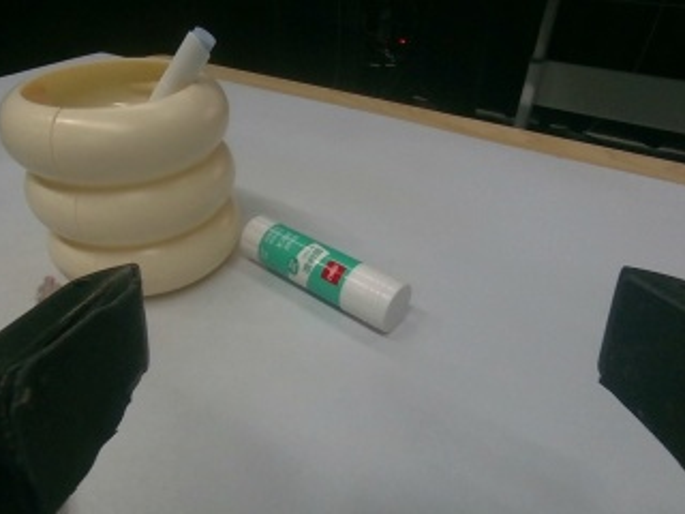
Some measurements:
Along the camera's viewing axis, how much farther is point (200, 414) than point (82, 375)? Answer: Roughly 12.1 centimeters
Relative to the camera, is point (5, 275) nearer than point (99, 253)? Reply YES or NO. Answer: NO
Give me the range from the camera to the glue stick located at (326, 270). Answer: Roughly 23.0 centimeters
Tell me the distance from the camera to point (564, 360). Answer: Roughly 21.6 centimeters
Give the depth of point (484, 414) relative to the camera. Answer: Roughly 19.2 centimeters
